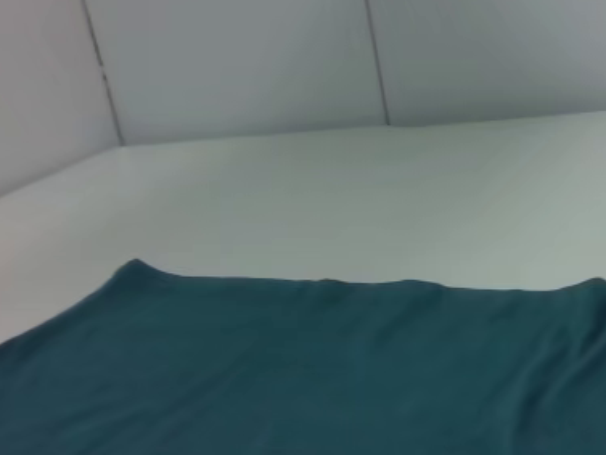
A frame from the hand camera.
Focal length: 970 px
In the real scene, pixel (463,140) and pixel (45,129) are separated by 20 inches, point to point.
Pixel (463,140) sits 38 inches from the camera.
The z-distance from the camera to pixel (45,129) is 46 inches.
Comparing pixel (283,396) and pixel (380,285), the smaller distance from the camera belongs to pixel (283,396).
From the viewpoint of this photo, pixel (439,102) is 41 inches away.
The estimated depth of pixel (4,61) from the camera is 43 inches.
